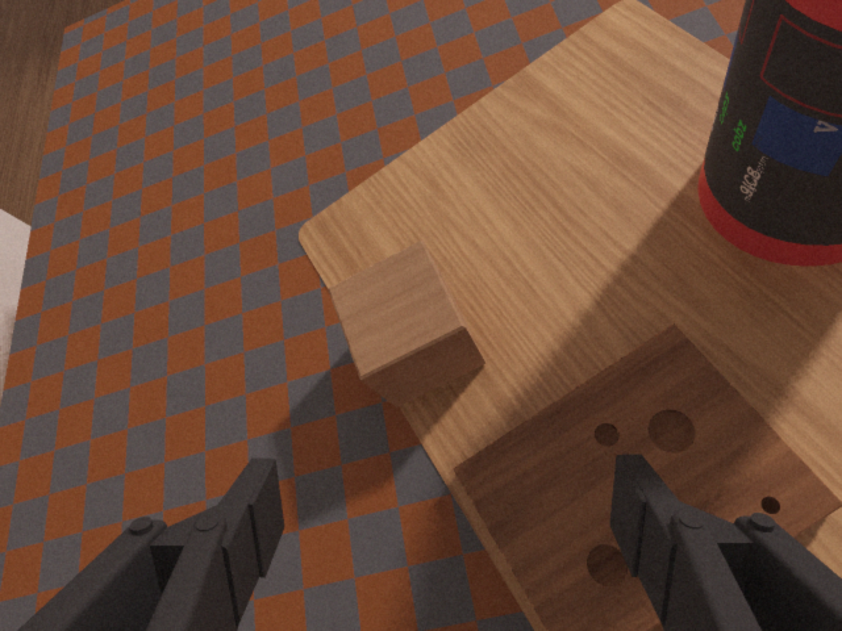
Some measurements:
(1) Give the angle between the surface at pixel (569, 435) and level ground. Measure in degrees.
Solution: 0°
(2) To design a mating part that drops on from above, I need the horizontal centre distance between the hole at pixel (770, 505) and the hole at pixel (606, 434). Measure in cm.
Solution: 5.0 cm
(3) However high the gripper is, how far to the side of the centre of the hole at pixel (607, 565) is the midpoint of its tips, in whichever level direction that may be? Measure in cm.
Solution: 4.5 cm
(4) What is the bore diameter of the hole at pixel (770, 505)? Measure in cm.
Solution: 0.5 cm
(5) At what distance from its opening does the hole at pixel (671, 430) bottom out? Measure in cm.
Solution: 0.3 cm
